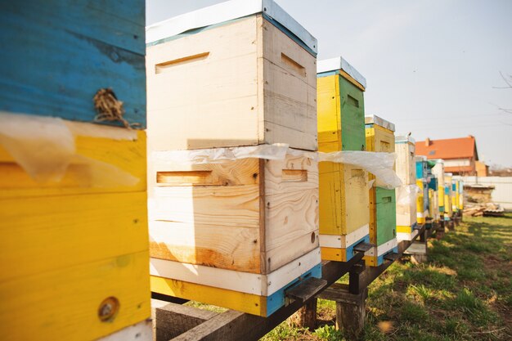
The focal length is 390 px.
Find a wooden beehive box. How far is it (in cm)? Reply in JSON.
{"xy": [341, 177], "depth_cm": 151.5}
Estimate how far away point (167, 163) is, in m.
1.091
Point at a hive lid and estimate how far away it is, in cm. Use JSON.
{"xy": [340, 65], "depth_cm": 153.9}
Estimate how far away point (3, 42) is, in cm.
58.1
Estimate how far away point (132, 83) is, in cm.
70.8
